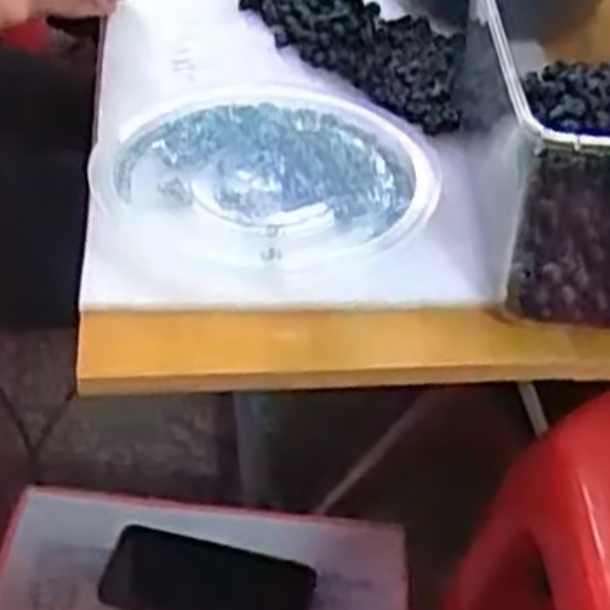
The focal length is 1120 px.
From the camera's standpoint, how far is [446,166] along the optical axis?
807mm

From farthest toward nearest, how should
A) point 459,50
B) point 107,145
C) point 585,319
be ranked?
point 459,50 → point 107,145 → point 585,319

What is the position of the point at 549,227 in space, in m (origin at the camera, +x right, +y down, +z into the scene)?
(0.150, -0.048, 0.694)

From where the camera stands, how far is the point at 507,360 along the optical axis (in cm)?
68.3

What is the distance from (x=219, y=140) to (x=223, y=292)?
0.14m

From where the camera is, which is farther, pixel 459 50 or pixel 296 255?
pixel 459 50

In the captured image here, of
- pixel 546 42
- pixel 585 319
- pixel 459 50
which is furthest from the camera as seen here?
pixel 546 42

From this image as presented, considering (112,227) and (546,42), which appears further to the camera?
(546,42)

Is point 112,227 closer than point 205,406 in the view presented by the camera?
Yes

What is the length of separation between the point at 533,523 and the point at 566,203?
0.635ft

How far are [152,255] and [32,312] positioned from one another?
0.26 meters

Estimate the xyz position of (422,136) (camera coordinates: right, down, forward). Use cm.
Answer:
(8.6, -12.4, 82.8)

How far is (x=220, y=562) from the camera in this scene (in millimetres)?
914

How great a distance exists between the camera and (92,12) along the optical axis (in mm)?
915

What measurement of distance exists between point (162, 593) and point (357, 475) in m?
0.22

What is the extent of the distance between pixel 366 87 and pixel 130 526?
0.41 metres

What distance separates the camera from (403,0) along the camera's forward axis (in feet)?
3.29

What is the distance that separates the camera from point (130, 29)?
0.95 meters

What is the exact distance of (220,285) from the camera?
71.4cm

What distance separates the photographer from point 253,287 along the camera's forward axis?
71.2cm

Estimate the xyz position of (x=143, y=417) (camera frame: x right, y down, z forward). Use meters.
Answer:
(-0.167, 0.116, 1.157)

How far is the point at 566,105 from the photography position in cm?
75.2

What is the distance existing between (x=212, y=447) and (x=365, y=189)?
0.49 meters
